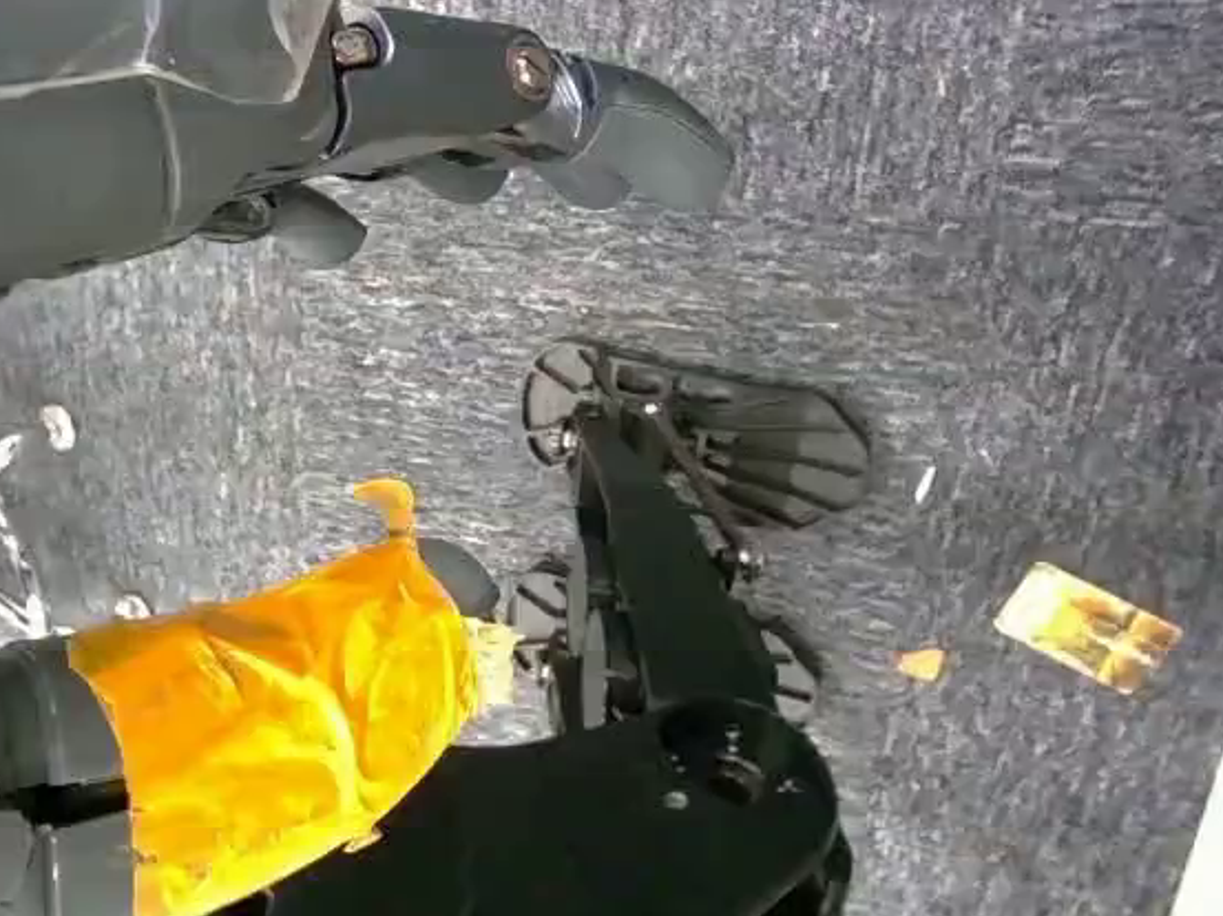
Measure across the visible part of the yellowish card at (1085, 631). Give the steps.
True size ~ 5.4 cm
Opposite edges: (1068, 666), (1106, 591)
Size in pixels = sqrt((1106 - 1068)**2 + (666 - 591)**2) = 84 px
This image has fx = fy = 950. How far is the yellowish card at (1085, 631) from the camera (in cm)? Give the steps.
Distance from the camera = focal length * true size / size in pixels = 950 * 5.4 / 84 = 61.1 cm
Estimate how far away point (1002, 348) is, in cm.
55.8
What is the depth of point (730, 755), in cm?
30.5
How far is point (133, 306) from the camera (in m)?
0.86
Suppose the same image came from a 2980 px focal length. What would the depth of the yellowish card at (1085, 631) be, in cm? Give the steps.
Distance from the camera = focal length * true size / size in pixels = 2980 * 5.4 / 84 = 191.6 cm
